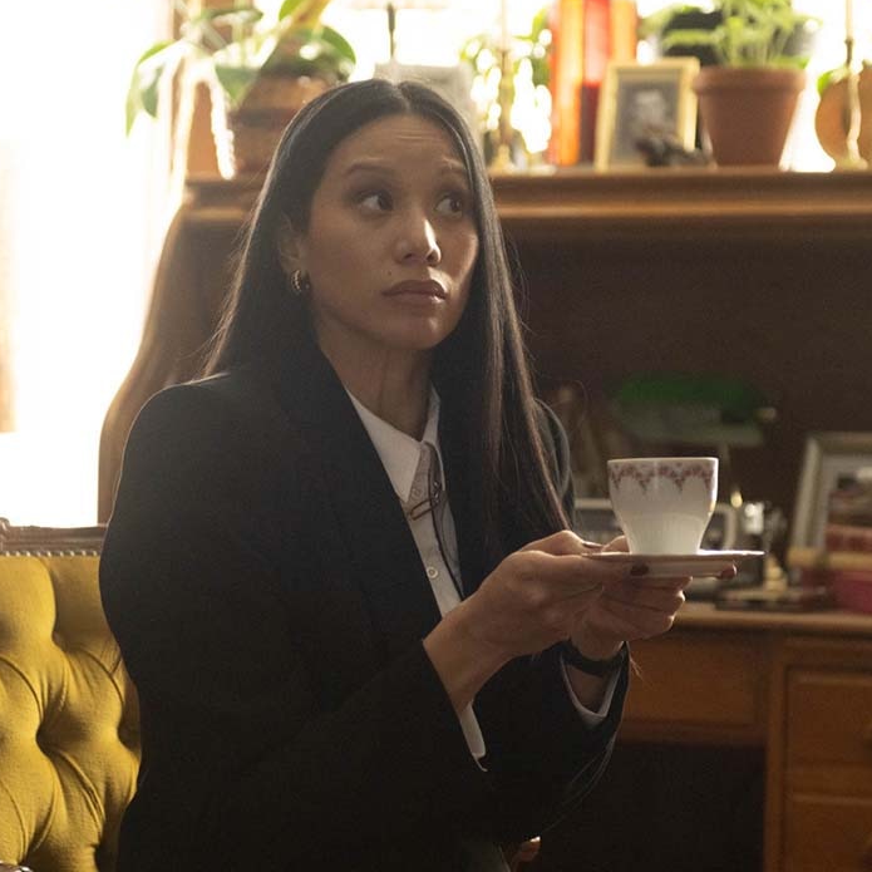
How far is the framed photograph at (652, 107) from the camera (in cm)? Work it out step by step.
Edges: (639, 62), (639, 167)
Actual size ≈ 16.3 cm
Size in the image = 167 − 62 = 105 px
Focal length ≈ 1860 px
Distance from the camera = focal length × actual size / size in the image = 1860 × 16.3 / 105 = 288.7 cm
